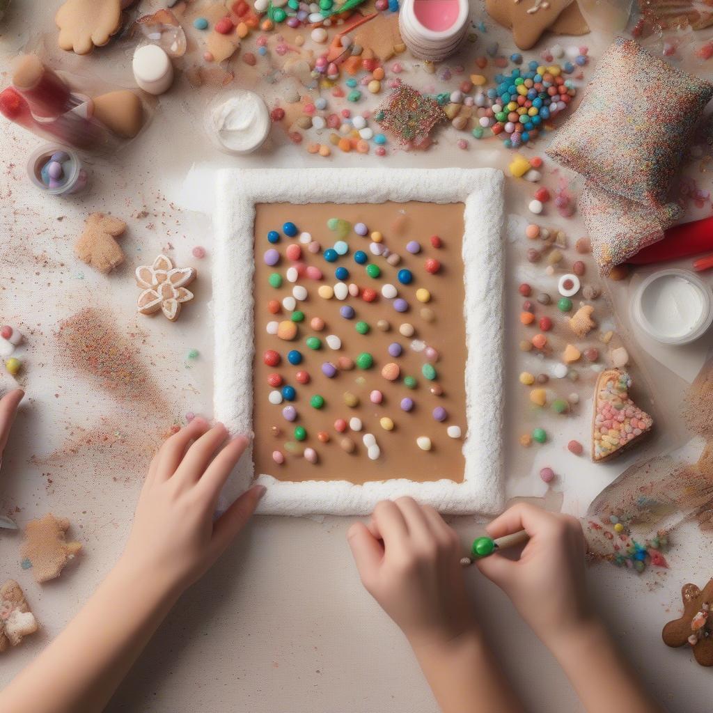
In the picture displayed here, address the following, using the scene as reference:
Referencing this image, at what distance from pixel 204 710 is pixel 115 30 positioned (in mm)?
920

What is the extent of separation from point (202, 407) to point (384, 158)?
1.39ft

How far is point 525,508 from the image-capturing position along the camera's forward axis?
0.83 metres

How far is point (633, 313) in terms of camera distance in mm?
876

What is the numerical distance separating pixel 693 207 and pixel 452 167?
33 cm

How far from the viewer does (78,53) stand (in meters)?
0.90

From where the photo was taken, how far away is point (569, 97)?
2.89 feet

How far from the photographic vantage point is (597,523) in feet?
2.88

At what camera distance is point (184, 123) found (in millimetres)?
898

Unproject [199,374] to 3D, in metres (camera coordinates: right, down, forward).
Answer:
(-0.22, 0.02, 0.89)

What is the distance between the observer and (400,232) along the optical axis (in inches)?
34.6

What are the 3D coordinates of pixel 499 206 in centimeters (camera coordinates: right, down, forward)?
(19, -20, 87)

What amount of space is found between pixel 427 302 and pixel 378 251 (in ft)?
0.31

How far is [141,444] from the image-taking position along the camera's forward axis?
89 cm

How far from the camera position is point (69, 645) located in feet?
2.55

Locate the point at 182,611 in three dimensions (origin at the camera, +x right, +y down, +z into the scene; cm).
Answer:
(-23, 34, 88)

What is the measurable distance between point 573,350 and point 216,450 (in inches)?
19.4

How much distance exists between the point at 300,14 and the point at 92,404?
605mm
